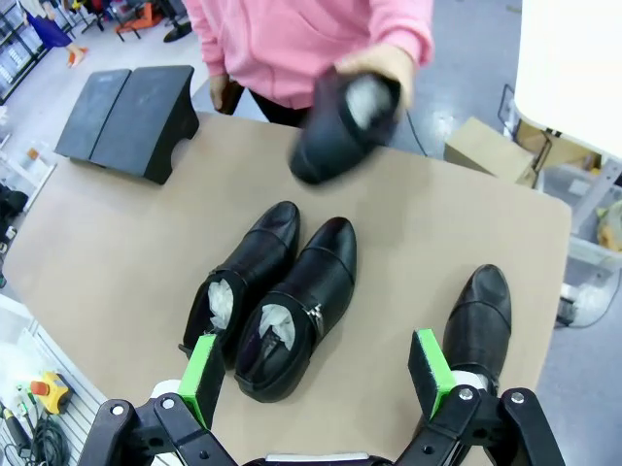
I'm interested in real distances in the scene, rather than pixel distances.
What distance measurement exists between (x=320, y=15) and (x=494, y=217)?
16.61 inches

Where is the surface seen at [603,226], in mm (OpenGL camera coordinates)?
(1299, 59, -1189)

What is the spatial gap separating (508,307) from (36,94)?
18.108ft

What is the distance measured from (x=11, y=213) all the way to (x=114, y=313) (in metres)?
2.914

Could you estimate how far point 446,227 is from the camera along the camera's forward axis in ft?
1.621

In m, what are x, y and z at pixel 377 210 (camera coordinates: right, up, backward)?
(0.102, 0.046, -0.533)

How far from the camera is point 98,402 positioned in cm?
63.9

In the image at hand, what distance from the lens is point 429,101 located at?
180.1cm

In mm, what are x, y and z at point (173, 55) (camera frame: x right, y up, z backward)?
(-1245, 1668, -2735)

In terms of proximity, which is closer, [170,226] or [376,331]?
[376,331]

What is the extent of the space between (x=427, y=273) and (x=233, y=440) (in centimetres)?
35.8

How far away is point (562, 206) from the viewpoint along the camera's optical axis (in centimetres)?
46.1

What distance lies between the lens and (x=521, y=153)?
1.255 meters

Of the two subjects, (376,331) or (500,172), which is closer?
(376,331)

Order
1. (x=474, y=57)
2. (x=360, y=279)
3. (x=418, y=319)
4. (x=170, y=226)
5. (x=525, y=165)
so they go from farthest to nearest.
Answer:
(x=474, y=57) > (x=525, y=165) > (x=170, y=226) > (x=360, y=279) > (x=418, y=319)

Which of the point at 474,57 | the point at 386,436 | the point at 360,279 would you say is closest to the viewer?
the point at 386,436

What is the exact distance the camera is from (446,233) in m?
0.490

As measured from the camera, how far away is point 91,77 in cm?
77.3

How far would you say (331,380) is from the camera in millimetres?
441

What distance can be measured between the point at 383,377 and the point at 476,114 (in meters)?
1.724

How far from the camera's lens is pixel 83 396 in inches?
25.57

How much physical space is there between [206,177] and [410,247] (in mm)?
395

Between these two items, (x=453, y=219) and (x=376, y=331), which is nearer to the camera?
(x=376, y=331)
